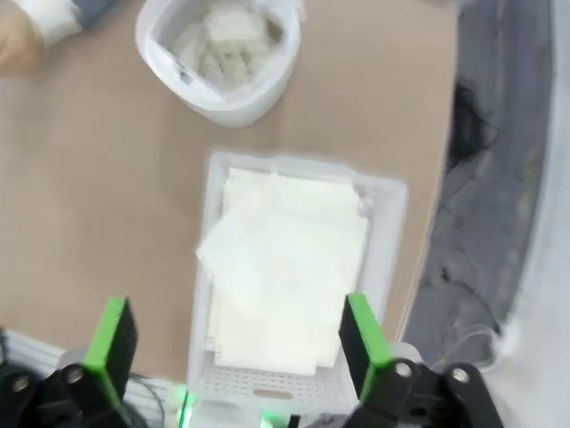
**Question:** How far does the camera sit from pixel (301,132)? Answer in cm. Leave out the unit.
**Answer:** 44.8

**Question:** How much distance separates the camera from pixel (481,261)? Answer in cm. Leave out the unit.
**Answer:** 144.8

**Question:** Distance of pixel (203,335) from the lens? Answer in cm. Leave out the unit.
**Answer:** 42.7

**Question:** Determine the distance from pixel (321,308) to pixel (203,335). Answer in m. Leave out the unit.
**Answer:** 0.156

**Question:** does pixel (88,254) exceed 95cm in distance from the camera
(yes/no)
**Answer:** no

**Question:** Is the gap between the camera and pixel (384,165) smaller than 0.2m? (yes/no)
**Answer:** no

